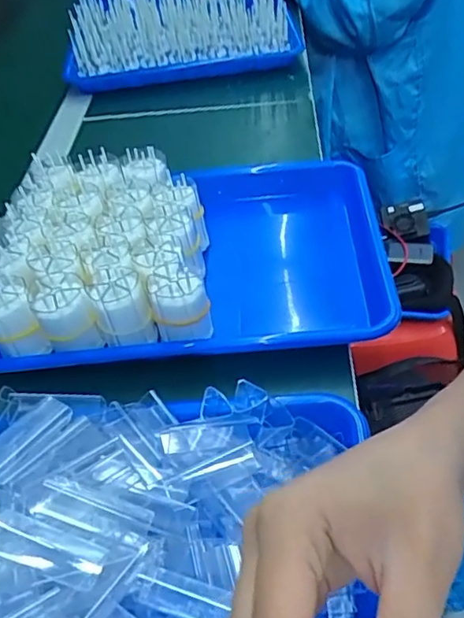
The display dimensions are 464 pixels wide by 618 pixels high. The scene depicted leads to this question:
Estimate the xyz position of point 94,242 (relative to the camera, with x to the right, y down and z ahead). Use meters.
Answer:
(-0.106, -0.050, 0.468)

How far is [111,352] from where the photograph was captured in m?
0.43

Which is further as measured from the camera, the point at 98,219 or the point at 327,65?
the point at 327,65

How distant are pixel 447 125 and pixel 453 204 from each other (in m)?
0.19

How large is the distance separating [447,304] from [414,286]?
58mm

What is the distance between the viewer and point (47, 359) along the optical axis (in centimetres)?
43.8

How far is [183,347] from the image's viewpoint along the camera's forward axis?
1.402 feet

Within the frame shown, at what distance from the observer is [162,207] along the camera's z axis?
492 millimetres

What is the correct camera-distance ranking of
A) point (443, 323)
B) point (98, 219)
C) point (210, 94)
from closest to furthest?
point (98, 219) < point (210, 94) < point (443, 323)

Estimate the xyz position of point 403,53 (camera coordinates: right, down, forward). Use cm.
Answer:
(29.2, -42.9, 100.2)

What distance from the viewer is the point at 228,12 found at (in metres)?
0.87

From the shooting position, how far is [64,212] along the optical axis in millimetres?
505

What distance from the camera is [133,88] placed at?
0.82 m

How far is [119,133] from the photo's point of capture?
0.79 meters

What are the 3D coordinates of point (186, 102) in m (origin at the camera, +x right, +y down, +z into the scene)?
(-0.056, -0.258, 0.765)

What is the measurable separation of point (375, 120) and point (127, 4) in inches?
17.73

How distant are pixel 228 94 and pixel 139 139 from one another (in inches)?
5.16

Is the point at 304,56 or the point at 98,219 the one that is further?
the point at 304,56

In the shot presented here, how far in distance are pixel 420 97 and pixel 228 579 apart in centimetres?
94.4

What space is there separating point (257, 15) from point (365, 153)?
34.3cm

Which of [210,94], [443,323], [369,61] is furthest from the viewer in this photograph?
[369,61]

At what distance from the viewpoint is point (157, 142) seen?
0.80 meters

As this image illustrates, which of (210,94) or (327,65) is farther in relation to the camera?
(327,65)
